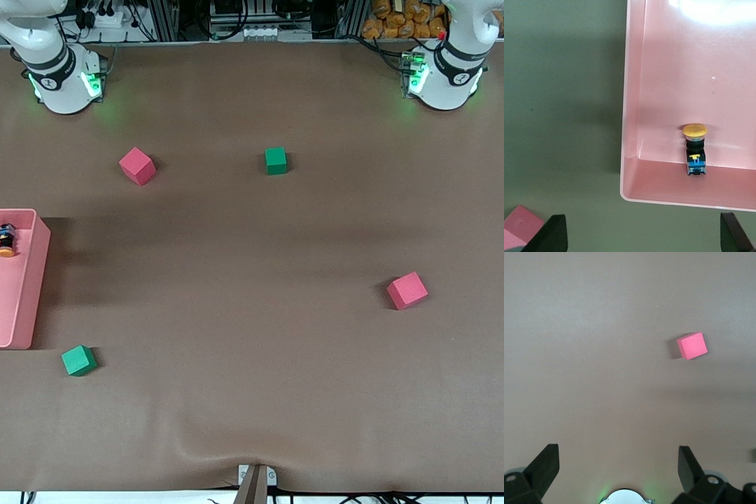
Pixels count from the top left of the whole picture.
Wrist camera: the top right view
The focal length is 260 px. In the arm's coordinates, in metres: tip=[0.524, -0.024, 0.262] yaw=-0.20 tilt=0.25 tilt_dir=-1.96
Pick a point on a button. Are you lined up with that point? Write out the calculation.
Button: pixel (694, 150)
Where the gripper would land: (660, 99)
Gap right in the picture ≈ 0.054 m
Gap up in the picture ≈ -0.072 m
Picture right, in the arm's axes = (cos(yaw), sin(yaw)) = (cos(-0.20), sin(-0.20)) = (0.980, -0.199)
Picture up, in the arm's axes = (-sin(yaw), cos(yaw)) = (0.199, 0.980)
Move = gap right × picture right + gap up × picture up = 0.054 × (0.980, -0.199) + (-0.072) × (0.199, 0.980) = (0.039, -0.081) m
New position = tip + move = (0.524, -0.024) + (0.039, -0.081) = (0.563, -0.105) m
Distance to move = √(0.039² + (-0.081)²) = 0.090 m
Lined up (within 0.02 m)? 0.090 ≥ 0.02, so no
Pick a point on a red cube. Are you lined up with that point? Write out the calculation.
Red cube: pixel (514, 228)
Where the gripper would land: (660, 99)
Gap right in the picture ≈ -0.258 m
Gap up in the picture ≈ -0.223 m
Picture right, in the arm's axes = (cos(yaw), sin(yaw)) = (cos(-0.20), sin(-0.20)) = (0.980, -0.199)
Picture up, in the arm's axes = (-sin(yaw), cos(yaw)) = (0.199, 0.980)
Move = gap right × picture right + gap up × picture up = -0.258 × (0.980, -0.199) + (-0.223) × (0.199, 0.980) = (-0.297, -0.167) m
New position = tip + move = (0.524, -0.024) + (-0.297, -0.167) = (0.227, -0.191) m
Distance to move = √((-0.297)² + (-0.167)²) = 0.341 m
Lined up (within 0.02 m)? 0.341 ≥ 0.02, so no
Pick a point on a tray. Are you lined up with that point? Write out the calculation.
Tray: pixel (626, 94)
Where the gripper would land: (660, 99)
Gap right in the picture ≈ -0.037 m
Gap up in the picture ≈ 0.034 m
Picture right, in the arm's axes = (cos(yaw), sin(yaw)) = (cos(-0.20), sin(-0.20)) = (0.980, -0.199)
Picture up, in the arm's axes = (-sin(yaw), cos(yaw)) = (0.199, 0.980)
Move = gap right × picture right + gap up × picture up = -0.037 × (0.980, -0.199) + 0.034 × (0.199, 0.980) = (-0.029, 0.041) m
New position = tip + move = (0.524, -0.024) + (-0.029, 0.041) = (0.495, 0.017) m
Distance to move = √((-0.029)² + 0.041²) = 0.050 m
Lined up (within 0.02 m)? 0.050 ≥ 0.02, so no
